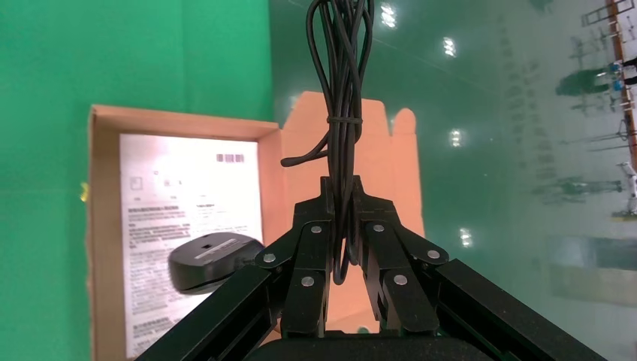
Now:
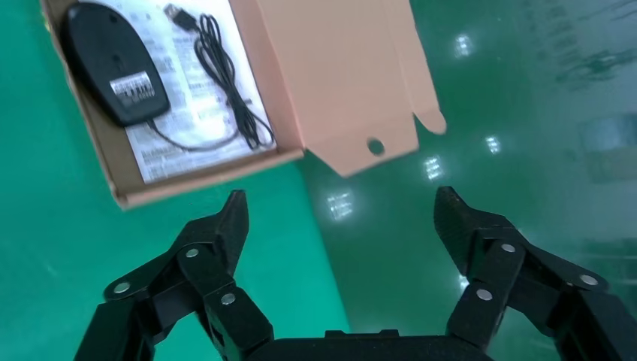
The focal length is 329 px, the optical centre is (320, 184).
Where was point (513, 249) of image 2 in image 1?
on the gripper
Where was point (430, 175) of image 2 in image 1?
hidden
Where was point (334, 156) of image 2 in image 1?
hidden
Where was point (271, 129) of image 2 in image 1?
hidden
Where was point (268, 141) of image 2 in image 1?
hidden
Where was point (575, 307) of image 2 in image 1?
on the gripper
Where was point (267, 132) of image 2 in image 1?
hidden
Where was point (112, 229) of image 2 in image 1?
out of view
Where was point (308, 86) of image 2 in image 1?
hidden
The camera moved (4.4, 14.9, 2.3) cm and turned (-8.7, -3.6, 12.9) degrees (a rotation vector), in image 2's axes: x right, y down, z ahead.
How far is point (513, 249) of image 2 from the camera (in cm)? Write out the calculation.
Same point in image 1: it moves with the camera, so can't triangulate
Depth ~ 10.3 cm
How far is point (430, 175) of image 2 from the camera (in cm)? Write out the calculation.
Same point in image 1: hidden, so can't triangulate
Depth ~ 55.2 cm
